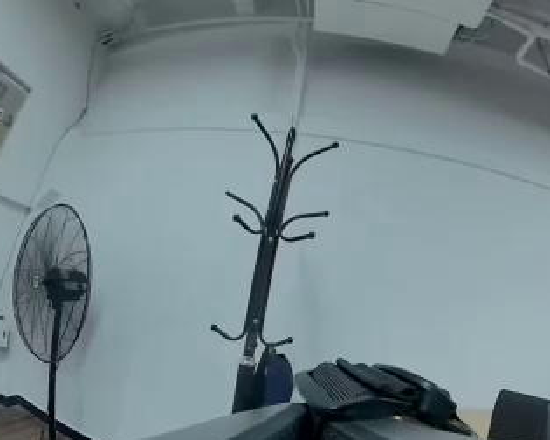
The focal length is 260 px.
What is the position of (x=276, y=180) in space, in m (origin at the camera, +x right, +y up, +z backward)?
(0.005, 0.132, -0.898)

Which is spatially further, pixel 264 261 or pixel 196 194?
pixel 196 194

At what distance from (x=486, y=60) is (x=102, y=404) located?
151.07 inches

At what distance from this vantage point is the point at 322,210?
1478 mm

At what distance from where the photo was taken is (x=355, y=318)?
1.259 metres

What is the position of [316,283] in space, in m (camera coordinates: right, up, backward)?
(0.219, -0.333, -1.349)

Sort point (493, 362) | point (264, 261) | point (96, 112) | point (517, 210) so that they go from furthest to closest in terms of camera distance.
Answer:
point (96, 112) > point (517, 210) > point (493, 362) > point (264, 261)

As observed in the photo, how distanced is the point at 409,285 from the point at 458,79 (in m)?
1.635

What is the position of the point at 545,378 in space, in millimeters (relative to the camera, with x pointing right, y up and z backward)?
(1668, -892, -934)

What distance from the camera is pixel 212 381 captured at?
126.2 centimetres

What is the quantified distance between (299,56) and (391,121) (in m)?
0.820

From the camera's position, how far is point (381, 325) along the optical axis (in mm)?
1226

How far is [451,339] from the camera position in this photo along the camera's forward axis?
1.137m

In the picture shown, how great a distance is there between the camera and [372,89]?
5.625ft

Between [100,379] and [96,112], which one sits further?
[96,112]

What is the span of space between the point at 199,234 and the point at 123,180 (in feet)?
2.461

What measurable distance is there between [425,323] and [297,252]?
0.803 m

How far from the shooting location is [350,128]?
1630 mm

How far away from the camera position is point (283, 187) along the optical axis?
0.887 meters

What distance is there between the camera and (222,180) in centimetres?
163.6

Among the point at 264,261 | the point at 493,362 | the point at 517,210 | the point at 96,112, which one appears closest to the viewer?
the point at 264,261

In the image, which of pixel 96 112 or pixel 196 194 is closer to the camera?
pixel 196 194

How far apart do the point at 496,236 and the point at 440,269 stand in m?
0.454
